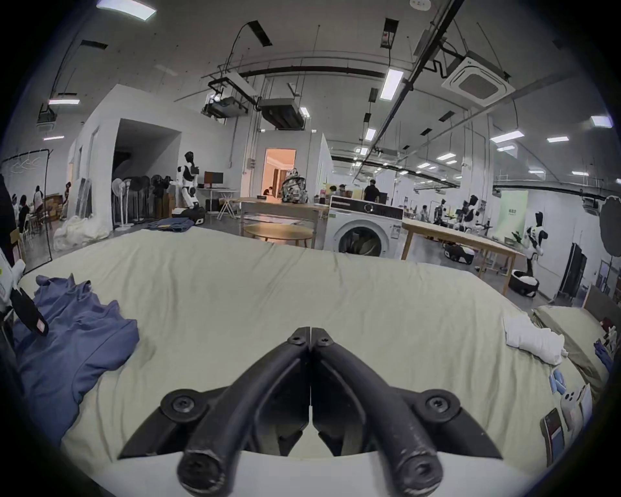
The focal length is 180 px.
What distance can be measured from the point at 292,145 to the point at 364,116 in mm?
3545

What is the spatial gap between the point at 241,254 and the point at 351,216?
91.3 cm

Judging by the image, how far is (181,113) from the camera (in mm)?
3174

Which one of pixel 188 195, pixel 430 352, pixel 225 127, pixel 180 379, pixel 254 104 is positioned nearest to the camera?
pixel 180 379

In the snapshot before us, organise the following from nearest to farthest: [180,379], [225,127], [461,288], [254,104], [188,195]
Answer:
[180,379], [461,288], [188,195], [254,104], [225,127]

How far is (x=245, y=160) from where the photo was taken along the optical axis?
5.497m

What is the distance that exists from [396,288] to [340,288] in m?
0.207

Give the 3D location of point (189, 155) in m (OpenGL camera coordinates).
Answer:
(-2.453, 1.882, -2.888)

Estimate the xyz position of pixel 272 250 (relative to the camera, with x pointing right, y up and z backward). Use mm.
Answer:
(-171, -9, -819)

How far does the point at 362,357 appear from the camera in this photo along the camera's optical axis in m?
0.298

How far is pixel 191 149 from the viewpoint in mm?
3976

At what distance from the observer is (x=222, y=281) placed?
48.4cm

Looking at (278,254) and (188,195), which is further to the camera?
(188,195)

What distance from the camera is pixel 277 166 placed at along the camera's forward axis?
6823mm

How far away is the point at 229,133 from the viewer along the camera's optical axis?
517.7cm

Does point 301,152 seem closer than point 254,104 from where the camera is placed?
No

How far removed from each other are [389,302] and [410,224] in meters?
1.070

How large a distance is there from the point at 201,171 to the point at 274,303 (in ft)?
18.856

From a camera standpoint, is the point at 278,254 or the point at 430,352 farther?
the point at 278,254

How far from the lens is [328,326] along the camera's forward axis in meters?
0.375

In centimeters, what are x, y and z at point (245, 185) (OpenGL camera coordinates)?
(-225.5, 219.5, -589.8)

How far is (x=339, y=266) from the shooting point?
2.390 feet

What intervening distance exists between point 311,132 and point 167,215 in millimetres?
5227
